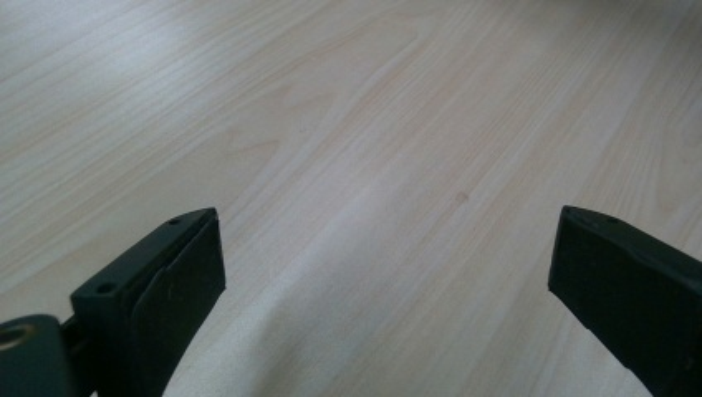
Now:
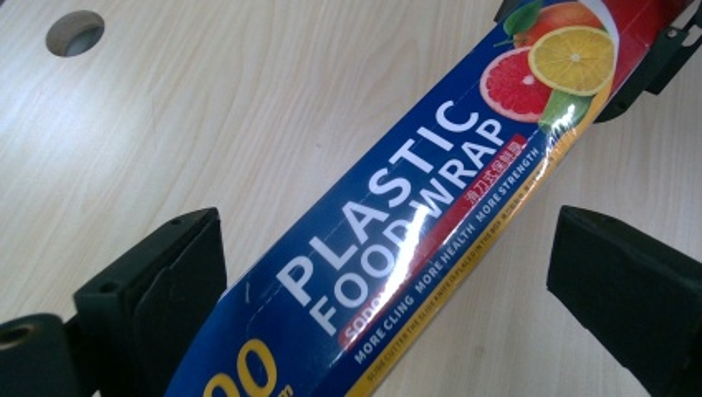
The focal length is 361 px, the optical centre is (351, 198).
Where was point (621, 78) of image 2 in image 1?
moved
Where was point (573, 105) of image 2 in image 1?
moved
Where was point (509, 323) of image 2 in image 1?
[509, 189]
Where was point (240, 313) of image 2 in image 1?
moved
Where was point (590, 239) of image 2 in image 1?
on the gripper
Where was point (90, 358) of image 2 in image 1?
on the gripper
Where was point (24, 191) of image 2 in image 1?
out of view
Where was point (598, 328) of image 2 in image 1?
on the gripper
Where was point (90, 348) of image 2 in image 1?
on the gripper
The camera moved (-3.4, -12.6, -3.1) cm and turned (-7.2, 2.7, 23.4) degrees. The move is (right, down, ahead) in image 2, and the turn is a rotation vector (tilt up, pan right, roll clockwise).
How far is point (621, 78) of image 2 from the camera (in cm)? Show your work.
In image 1: it moved, so can't triangulate
Depth by eye: about 12.6 cm
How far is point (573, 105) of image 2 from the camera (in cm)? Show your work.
In image 1: it moved, so can't triangulate
Depth by eye: about 12.1 cm
